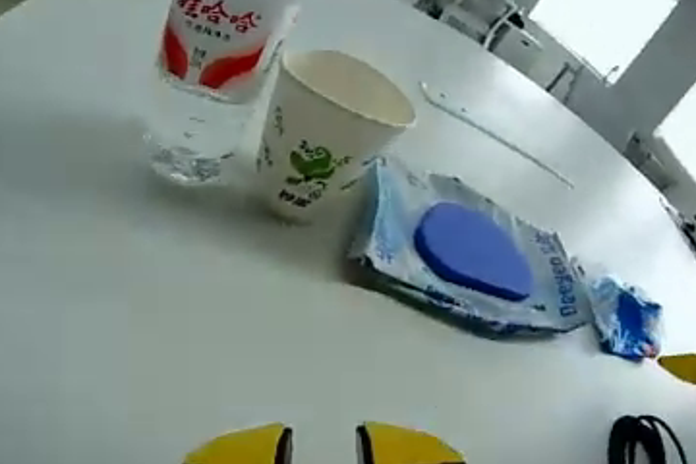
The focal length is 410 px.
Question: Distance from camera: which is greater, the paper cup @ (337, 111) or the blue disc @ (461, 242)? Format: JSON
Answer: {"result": "blue disc"}

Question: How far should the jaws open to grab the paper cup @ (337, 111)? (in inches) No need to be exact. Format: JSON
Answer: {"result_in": 2}

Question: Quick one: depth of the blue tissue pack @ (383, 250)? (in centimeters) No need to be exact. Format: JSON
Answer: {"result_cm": 23}

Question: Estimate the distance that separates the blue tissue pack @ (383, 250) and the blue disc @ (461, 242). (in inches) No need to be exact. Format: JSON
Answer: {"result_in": 3}

